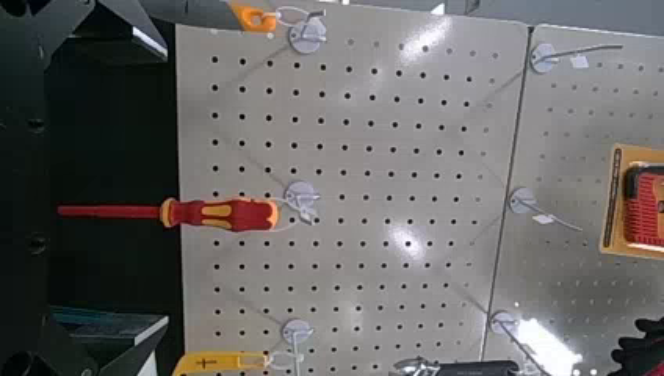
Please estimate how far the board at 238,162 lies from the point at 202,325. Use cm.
20.3 centimetres
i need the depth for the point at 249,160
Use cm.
38.1 centimetres
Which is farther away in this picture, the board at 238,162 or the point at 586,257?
the point at 586,257
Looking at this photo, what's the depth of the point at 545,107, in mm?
417 millimetres
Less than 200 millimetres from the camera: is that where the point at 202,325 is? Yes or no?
no
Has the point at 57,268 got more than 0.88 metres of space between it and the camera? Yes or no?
no
